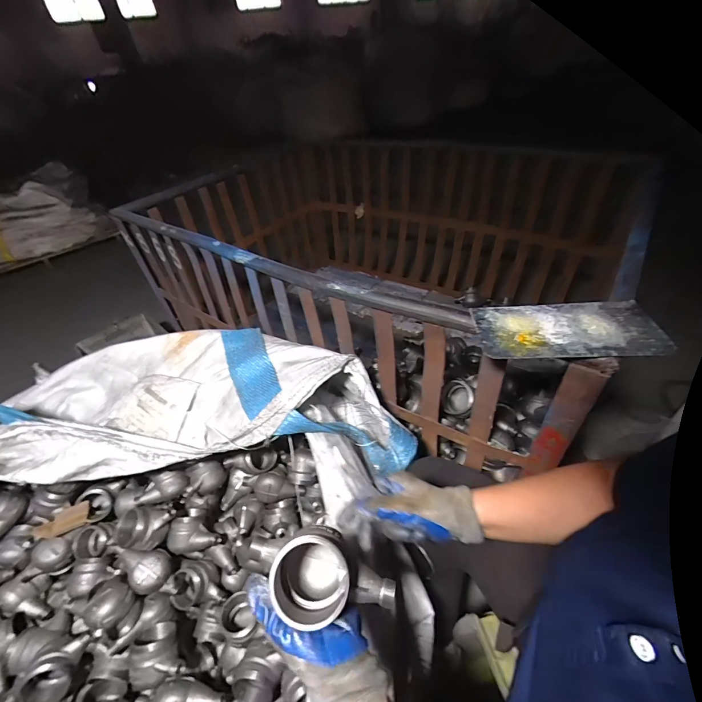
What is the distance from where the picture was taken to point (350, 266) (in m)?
2.009

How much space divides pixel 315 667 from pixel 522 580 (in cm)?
32.7

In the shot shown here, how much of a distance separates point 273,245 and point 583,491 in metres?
1.685

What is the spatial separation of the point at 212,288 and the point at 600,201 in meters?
1.285

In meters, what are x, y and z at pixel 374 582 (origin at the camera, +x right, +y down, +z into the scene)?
(0.025, 0.247, 0.366)

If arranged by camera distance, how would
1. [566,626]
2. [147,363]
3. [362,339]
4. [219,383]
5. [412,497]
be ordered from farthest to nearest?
1. [362,339]
2. [147,363]
3. [219,383]
4. [412,497]
5. [566,626]

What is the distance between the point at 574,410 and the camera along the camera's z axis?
0.520m

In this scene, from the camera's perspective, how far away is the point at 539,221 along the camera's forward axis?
125.6cm

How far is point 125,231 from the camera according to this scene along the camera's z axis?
1174 mm

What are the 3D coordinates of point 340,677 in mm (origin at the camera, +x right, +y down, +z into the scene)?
(-9, 293, 307)

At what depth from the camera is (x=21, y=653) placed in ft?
2.294

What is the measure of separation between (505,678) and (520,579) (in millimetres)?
115

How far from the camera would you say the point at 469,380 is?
933mm

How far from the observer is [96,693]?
69.7cm

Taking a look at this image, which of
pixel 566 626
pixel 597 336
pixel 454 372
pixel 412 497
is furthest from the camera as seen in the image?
pixel 454 372

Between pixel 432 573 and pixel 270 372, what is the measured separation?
1.696ft

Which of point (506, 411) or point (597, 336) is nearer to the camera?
point (597, 336)

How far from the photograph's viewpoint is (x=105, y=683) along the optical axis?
0.707m

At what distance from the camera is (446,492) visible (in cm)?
39.8

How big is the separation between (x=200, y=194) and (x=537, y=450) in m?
1.404

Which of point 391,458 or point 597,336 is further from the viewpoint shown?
point 391,458

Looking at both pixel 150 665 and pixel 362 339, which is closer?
pixel 150 665

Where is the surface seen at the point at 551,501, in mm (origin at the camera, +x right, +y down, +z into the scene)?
(218, 165, 374)
